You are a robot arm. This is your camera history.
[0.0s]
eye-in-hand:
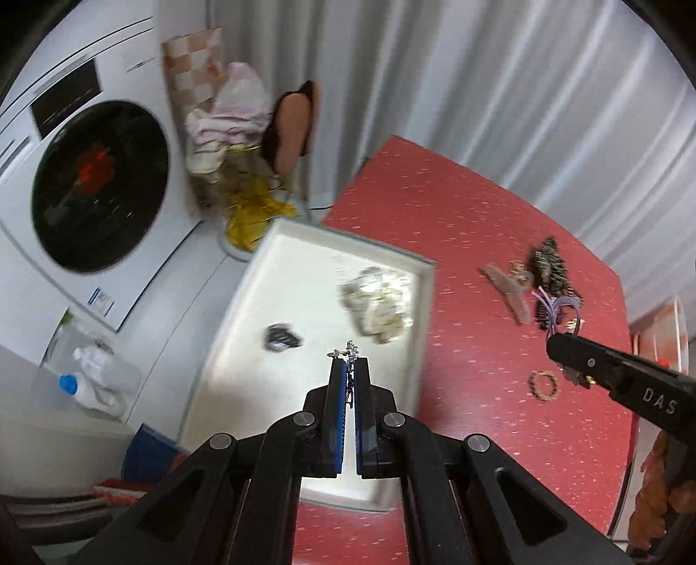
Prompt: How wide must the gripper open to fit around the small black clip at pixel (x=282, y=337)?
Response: 34 millimetres

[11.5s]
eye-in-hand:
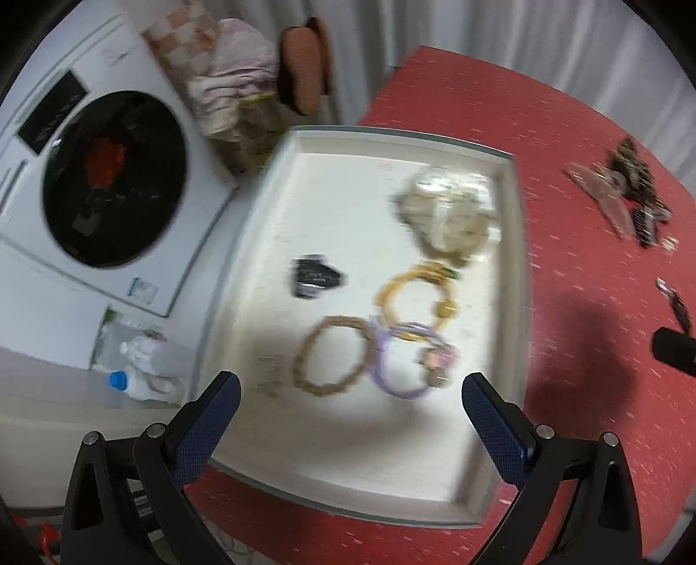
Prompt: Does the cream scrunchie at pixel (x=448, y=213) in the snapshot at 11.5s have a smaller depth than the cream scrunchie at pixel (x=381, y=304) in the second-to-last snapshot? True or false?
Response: true

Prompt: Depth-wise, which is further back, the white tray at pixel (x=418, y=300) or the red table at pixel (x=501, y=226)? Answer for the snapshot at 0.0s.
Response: the red table

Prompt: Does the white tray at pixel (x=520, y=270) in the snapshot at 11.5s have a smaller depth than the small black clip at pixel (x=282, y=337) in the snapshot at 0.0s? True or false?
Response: true

